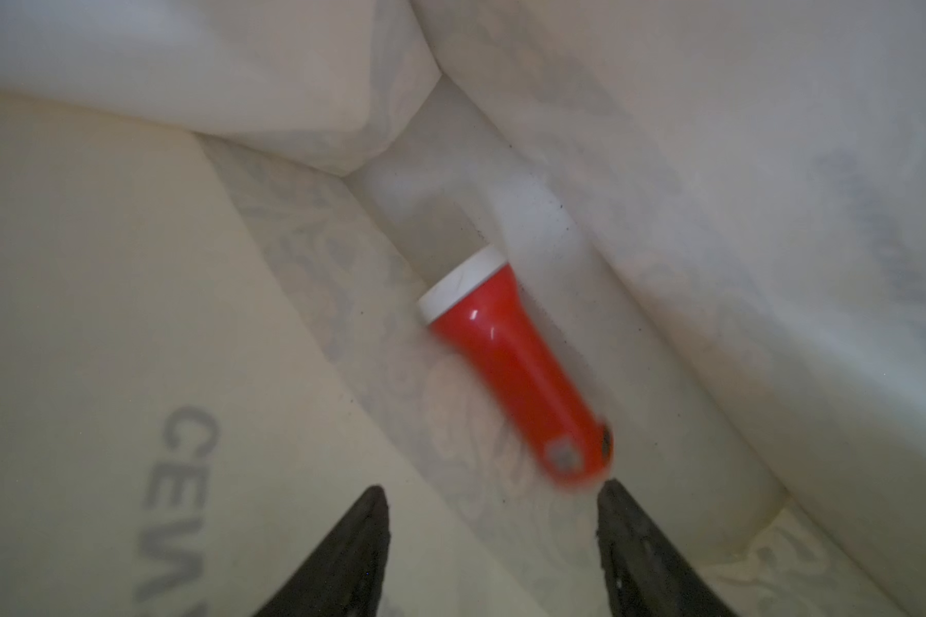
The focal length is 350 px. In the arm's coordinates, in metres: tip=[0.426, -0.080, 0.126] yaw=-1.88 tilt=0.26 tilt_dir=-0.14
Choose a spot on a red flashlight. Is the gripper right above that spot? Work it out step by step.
Red flashlight: at (471, 309)
Spot straight below the gripper: (500, 384)
Error right in the image ≈ -0.014 m
Error up in the image ≈ 0.034 m
Image right, in the arm's axes = (cos(yaw), sin(yaw)) = (cos(-1.88), sin(-1.88)) = (-0.304, -0.953)
Image up, in the arm's axes = (-sin(yaw), cos(yaw)) = (0.953, -0.304)
Move = error right × image right + error up × image up = -0.014 × (-0.304, -0.953) + 0.034 × (0.953, -0.304) = (0.037, 0.003) m
Goal = tip + move = (0.426, -0.080) + (0.037, 0.003) = (0.463, -0.077) m
Length of the move = √(0.037² + 0.003²) = 0.037 m
Lined up (within 0.02 m)? 0.037 ≥ 0.02, so no
